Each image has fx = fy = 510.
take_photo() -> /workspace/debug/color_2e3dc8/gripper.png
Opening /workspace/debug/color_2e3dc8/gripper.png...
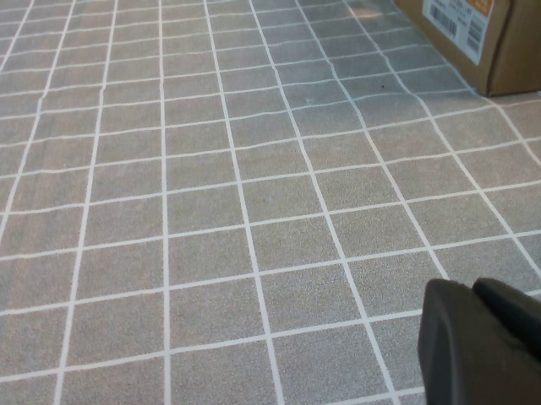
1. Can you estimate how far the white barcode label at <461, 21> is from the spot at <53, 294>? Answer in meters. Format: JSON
{"estimate_m": 0.355}
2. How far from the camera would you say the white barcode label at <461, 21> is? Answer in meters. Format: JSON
{"estimate_m": 0.406}
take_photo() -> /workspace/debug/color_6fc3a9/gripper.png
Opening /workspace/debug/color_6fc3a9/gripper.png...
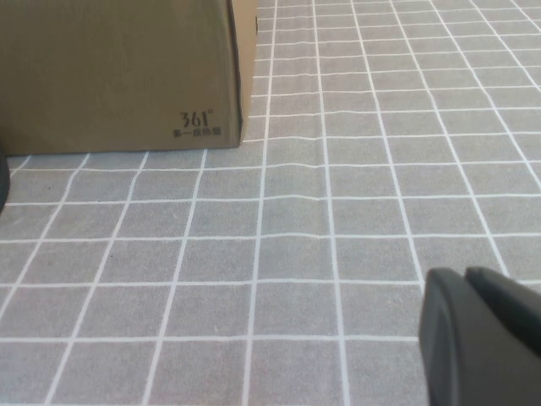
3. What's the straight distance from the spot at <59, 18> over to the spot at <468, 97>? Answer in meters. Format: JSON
{"estimate_m": 0.336}
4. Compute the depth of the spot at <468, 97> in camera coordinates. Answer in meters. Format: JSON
{"estimate_m": 0.452}
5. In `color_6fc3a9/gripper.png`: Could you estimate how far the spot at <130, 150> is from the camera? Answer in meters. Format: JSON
{"estimate_m": 0.412}
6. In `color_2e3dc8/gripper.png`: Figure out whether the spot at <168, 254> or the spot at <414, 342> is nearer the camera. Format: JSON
{"estimate": "spot at <414, 342>"}
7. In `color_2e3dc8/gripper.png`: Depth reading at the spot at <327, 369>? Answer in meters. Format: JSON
{"estimate_m": 0.235}
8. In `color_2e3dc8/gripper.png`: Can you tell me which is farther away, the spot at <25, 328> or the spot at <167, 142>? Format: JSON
{"estimate": "spot at <167, 142>"}
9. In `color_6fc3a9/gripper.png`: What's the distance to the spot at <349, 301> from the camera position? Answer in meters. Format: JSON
{"estimate_m": 0.284}
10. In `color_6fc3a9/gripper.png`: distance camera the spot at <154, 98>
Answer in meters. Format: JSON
{"estimate_m": 0.379}
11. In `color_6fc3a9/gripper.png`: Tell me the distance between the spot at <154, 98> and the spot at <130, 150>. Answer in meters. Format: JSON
{"estimate_m": 0.055}
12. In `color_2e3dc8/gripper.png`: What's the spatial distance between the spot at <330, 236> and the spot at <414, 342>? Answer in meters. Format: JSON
{"estimate_m": 0.078}
